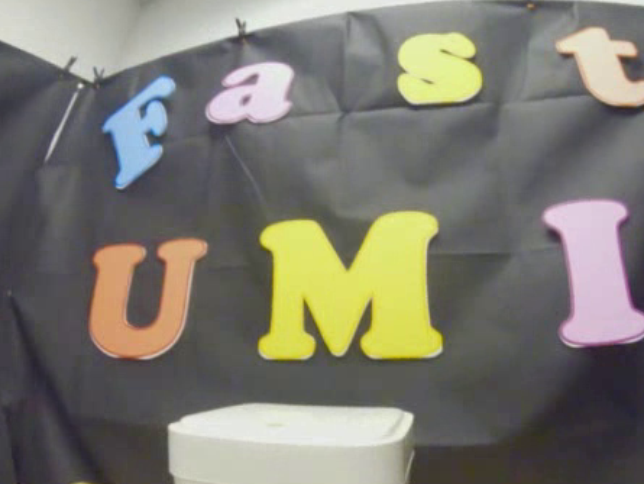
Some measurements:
Query: Which is farther out, the spot at <356, 241> or the spot at <284, 141>? Reply in plain English.
Result: The spot at <284, 141>, by depth.
Query: Which is farther out, the spot at <162, 178> or the spot at <631, 287>? Reply in plain English.
Result: The spot at <162, 178>, by depth.
Query: Which is farther out, the spot at <382, 347> or the spot at <314, 18>? Reply in plain English.
Result: The spot at <314, 18>, by depth.
Query: Distance of the spot at <71, 131> from the lens (meters)? Reply in plain English.
Result: Looks like 1.233 meters.
Query: How far is the spot at <314, 18> to the spot at <162, 178> (meters)? Reply in plain English.
Result: Around 0.662 meters.
Query: Please determine how far apart the spot at <631, 287> and the spot at <284, 141> are. (in meters) Reply in plain English.
Result: Somewhere around 0.791 meters.
Query: What is the distance between the spot at <71, 131> and the spot at <382, 347>, measured point to point (meters)? Reply in plain English.
Result: roughly 1.161 meters
